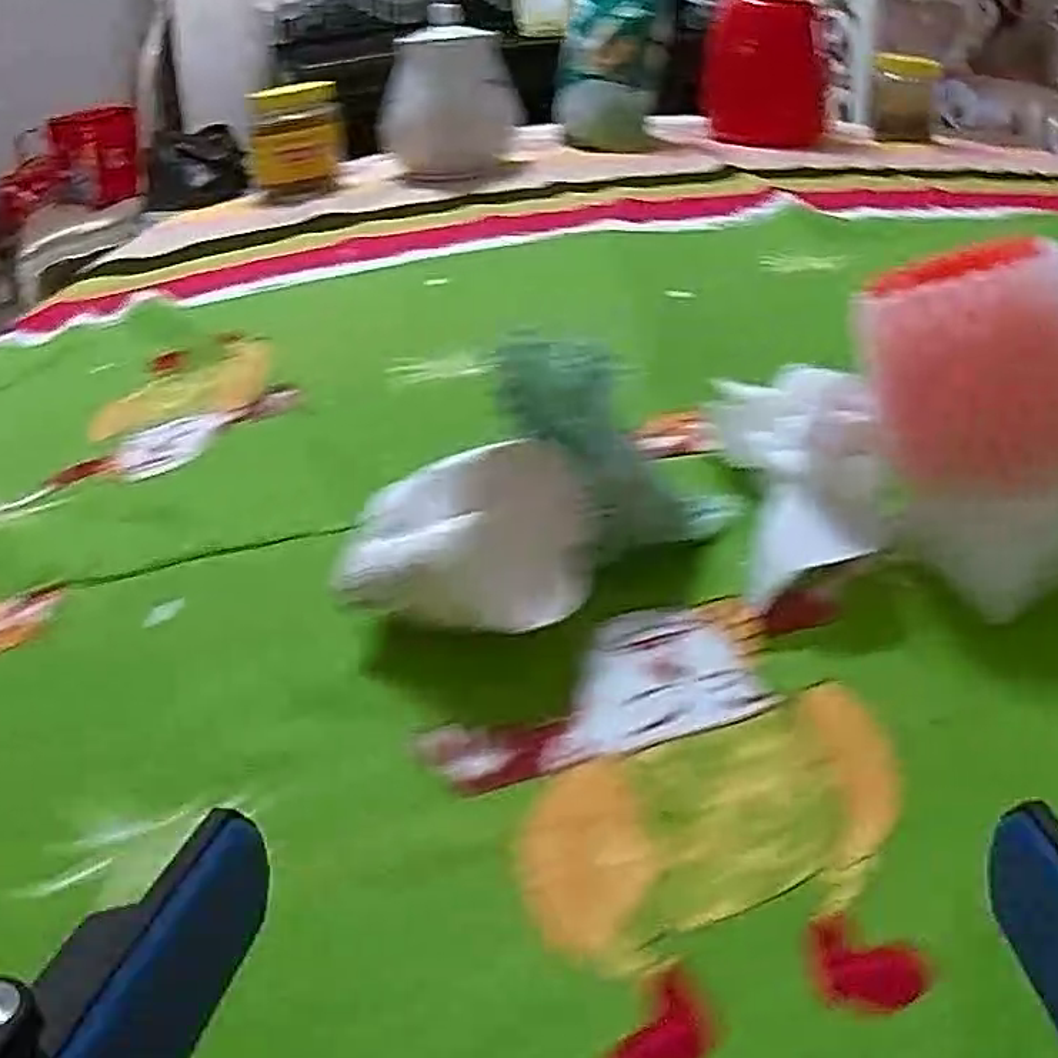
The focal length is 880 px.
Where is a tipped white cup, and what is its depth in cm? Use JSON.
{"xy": [474, 547], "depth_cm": 22.4}
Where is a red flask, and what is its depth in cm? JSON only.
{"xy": [761, 47], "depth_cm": 81.3}
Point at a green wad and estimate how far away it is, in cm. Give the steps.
Pixel: (588, 433)
Edges: (504, 343), (675, 542)
Size in the image = √((675 - 504)² + (542 - 343)²) = 262 px
True size ≈ 8.1 cm
Depth = focal length · true size / size in the image = 880 · 8.1 / 262 = 27.2 cm
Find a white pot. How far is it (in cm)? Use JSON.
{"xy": [446, 104], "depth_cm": 69.2}
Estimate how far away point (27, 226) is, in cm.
224.2
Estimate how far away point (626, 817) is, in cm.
20.8
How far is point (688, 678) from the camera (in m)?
0.247
